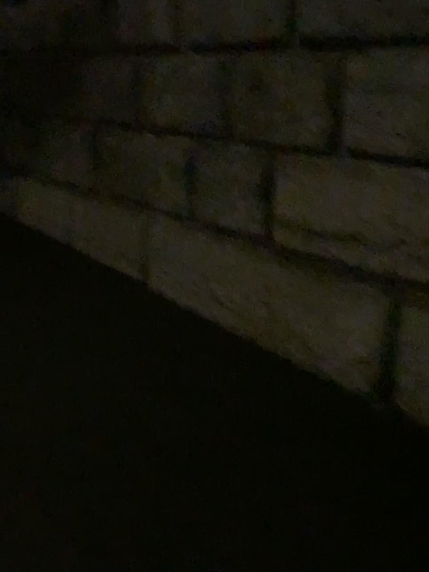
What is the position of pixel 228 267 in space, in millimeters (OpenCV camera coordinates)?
(70, -94, 3576)

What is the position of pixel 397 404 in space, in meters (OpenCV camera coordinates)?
(0.72, 0.46, 2.81)

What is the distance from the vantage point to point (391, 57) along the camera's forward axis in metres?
2.59

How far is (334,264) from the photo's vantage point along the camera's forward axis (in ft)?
9.85

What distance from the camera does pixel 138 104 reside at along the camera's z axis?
4024mm

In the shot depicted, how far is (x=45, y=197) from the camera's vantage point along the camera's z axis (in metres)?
4.95

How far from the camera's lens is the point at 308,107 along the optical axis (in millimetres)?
2993

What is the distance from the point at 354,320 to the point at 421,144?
0.80m

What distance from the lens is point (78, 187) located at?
459 centimetres

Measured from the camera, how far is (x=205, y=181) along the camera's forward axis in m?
3.70

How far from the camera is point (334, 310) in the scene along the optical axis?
3048mm

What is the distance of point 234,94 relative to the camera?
3.40 meters

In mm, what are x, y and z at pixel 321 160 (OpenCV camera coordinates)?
(457, -534, 2988)

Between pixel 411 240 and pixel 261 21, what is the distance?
1256mm
